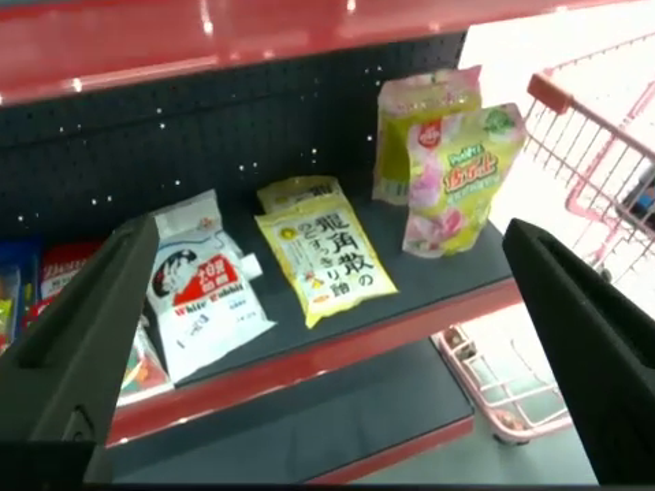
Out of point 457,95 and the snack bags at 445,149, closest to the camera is the snack bags at 445,149.
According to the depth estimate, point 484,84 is 78.6 centimeters from the camera.
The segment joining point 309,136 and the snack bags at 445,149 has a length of 21.7 centimeters.
